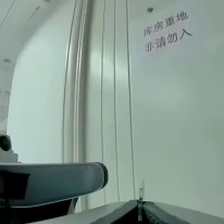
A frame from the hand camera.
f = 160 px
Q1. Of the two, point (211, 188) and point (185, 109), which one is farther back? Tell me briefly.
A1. Point (185, 109) is farther.

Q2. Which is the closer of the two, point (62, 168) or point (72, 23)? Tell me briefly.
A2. Point (62, 168).

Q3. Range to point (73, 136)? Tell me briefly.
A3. The camera is 79.8 centimeters from point (73, 136).

